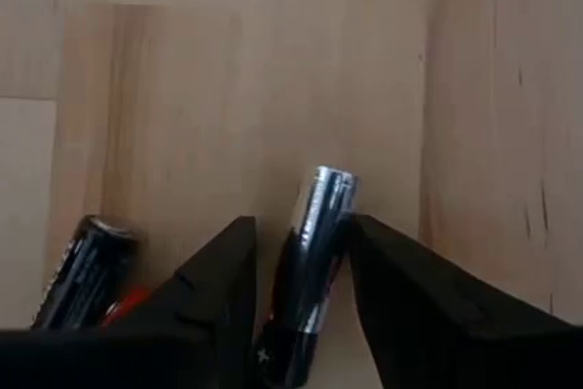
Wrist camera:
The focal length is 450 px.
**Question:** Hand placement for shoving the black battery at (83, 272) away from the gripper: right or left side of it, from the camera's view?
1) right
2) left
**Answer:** 1

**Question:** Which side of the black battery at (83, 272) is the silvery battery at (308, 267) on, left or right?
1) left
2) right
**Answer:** 2

